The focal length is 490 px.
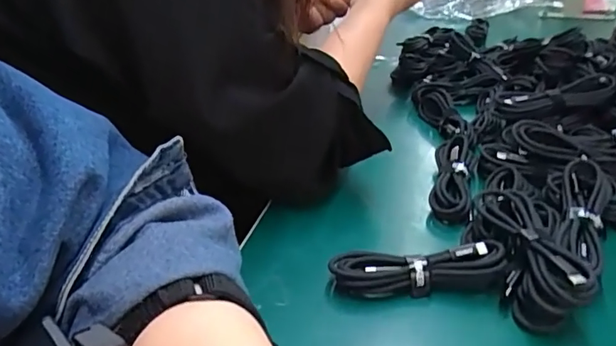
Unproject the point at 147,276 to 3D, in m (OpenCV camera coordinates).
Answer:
(-0.076, 0.049, 0.233)

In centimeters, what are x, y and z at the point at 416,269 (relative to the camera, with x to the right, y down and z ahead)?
(7.2, 6.5, 32.9)

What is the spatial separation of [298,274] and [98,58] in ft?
0.66

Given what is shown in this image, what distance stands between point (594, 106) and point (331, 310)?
34.3cm

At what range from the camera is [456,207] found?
0.40 metres

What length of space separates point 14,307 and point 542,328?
286 mm

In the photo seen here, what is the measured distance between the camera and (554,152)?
1.434 ft

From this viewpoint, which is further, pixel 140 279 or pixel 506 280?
pixel 506 280

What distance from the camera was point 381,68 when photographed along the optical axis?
717 mm

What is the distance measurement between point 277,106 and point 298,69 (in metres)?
0.03

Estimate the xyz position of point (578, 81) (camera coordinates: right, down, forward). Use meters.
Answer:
(0.271, -0.091, 0.496)

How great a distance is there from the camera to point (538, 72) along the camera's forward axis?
0.59 metres

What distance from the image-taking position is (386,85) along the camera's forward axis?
2.258 ft

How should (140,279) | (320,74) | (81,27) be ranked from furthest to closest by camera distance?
(320,74) > (81,27) > (140,279)

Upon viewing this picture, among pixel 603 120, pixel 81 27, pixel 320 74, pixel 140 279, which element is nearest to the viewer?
pixel 140 279

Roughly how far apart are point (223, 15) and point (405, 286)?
219 millimetres

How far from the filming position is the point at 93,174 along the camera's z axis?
0.25 meters

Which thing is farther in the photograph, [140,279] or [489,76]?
[489,76]

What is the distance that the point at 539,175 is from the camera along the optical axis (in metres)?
0.44

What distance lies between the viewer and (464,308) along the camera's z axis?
0.32 meters

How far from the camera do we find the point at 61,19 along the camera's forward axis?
0.990 ft

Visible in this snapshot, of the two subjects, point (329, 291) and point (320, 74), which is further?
point (320, 74)

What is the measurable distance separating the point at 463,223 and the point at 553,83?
0.732 ft
